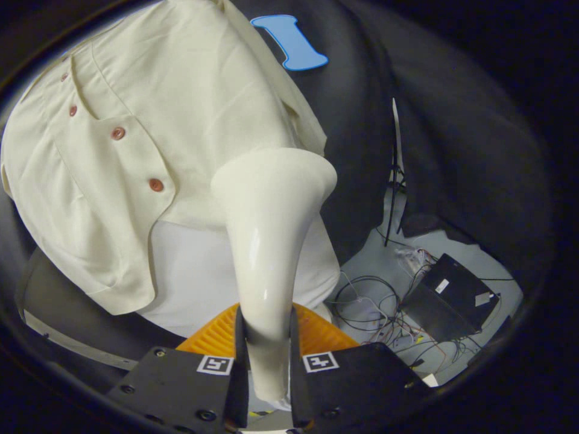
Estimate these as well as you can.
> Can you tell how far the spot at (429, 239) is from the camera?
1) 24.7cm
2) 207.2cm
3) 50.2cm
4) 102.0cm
4
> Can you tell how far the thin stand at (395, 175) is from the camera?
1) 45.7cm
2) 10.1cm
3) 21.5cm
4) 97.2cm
4
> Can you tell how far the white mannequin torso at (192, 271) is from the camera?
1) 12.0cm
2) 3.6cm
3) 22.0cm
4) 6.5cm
3
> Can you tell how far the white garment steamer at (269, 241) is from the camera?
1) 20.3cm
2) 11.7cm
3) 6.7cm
2
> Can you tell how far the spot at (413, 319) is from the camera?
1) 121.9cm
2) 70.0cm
2
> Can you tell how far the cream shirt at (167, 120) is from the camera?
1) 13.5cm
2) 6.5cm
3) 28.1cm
1
